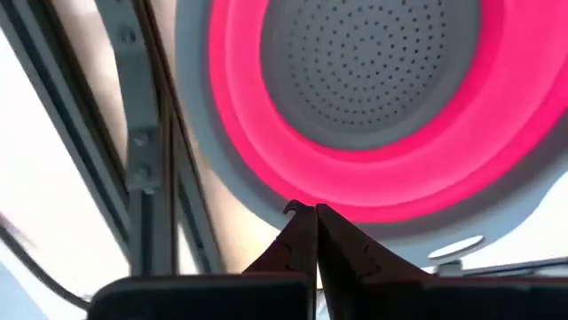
Input: Forward distance along the tool axis, fingertips to the red colander seen at [373, 98]?
Output: 12 cm
Input: How much left-right adjustment before the fingers are lined up with the red colander seen at [373, 98]?
Output: 5 cm right
